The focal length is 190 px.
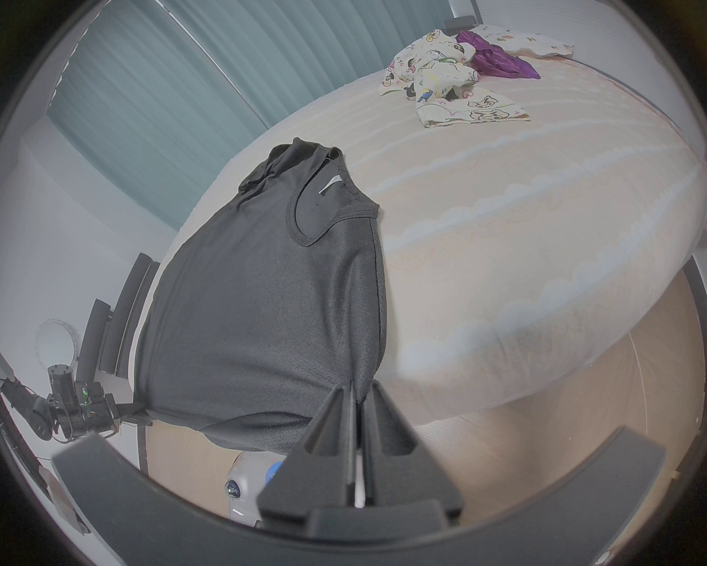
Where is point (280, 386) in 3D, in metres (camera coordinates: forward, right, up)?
(0.115, -0.050, -0.070)

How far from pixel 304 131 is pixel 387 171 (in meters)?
0.438

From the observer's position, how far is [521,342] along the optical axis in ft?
0.259

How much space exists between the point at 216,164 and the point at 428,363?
209.8 cm

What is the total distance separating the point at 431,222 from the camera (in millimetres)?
128

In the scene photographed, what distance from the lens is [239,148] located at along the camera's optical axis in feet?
4.130

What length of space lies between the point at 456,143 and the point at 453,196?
9.5 cm

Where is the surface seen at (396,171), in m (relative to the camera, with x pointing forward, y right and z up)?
(0.175, 0.044, 0.114)

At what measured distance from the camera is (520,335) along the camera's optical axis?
0.079 meters

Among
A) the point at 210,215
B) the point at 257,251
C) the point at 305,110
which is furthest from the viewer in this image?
the point at 305,110

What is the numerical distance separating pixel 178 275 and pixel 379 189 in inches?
16.96

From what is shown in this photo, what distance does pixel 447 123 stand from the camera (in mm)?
182

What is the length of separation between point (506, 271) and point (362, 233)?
0.096 m

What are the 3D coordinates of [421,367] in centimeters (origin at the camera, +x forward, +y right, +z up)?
(9.5, 3.7, -4.5)

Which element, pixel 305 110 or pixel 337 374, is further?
pixel 305 110

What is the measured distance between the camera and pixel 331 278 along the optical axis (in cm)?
12.7

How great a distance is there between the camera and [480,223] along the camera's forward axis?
0.111m

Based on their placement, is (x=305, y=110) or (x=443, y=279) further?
(x=305, y=110)

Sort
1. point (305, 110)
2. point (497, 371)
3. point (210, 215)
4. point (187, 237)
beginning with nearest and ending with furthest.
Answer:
point (497, 371) → point (210, 215) → point (187, 237) → point (305, 110)

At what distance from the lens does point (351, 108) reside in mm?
385

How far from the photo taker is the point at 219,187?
0.637m

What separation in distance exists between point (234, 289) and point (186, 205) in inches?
91.61

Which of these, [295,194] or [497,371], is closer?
[497,371]
